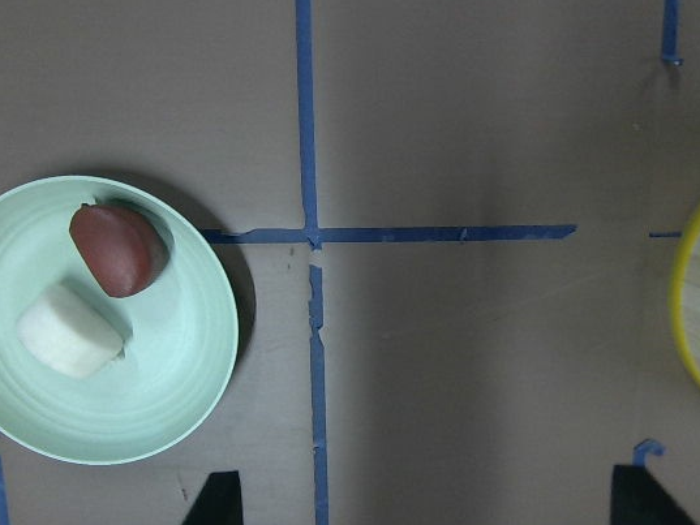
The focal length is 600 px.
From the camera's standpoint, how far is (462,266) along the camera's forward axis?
0.431m

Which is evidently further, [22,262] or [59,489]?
[59,489]

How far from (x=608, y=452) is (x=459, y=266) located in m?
0.185

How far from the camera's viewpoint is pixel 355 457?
0.456m

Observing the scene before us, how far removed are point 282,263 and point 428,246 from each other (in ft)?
0.344

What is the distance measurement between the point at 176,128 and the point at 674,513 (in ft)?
1.251

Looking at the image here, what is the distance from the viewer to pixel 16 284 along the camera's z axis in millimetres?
437

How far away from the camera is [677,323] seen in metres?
0.420

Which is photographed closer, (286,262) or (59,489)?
(286,262)

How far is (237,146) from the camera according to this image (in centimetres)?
42.2

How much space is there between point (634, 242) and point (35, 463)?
47.1 centimetres

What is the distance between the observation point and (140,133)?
0.422 metres

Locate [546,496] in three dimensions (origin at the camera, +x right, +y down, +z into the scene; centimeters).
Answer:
(15.1, 18.0, 45.7)

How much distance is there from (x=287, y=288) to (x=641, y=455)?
0.296 meters

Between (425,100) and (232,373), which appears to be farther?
(232,373)

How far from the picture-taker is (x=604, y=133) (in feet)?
1.355

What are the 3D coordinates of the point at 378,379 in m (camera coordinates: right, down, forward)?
(0.021, 0.087, 0.446)

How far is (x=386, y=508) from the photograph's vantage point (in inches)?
18.19

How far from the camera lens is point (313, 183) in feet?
1.391

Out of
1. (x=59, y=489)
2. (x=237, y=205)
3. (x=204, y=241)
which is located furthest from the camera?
(x=59, y=489)

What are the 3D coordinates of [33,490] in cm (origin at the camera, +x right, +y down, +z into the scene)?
(-24.1, 17.4, 46.7)

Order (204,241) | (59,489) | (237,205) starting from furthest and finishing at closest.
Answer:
(59,489)
(237,205)
(204,241)

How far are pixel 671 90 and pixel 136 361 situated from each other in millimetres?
423
